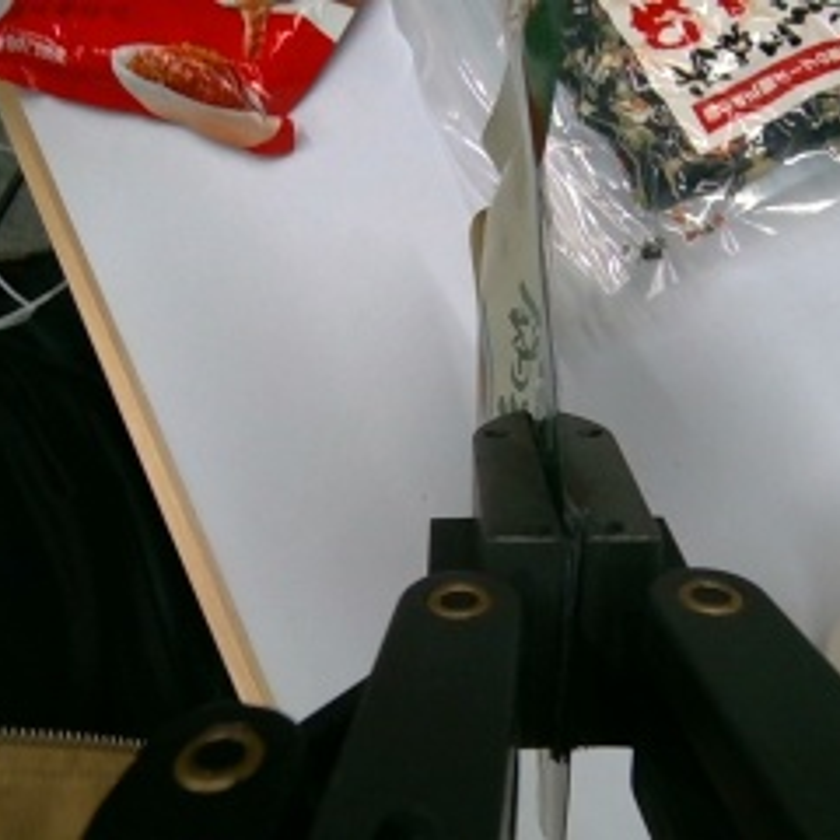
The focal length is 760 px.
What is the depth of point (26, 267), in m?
0.414
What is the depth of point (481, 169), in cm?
29.2
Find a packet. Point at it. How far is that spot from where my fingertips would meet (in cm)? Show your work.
Where the fingertips would meet: pixel (531, 464), depth: about 11.2 cm
Packet: pixel (208, 64), depth: about 29.5 cm
Ahead = object depth - fingertip depth = 29.5 - 11.2 = 18.3 cm
Right of the fingertips: about -11.1 cm
Down from the fingertips: about -14.5 cm
Total distance = sqrt(ahead^2 + right^2 + down^2) = sqrt(18.3^2 + (-11.1)^2 + (-14.5)^2) = 25.9 cm
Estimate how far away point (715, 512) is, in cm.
25.2
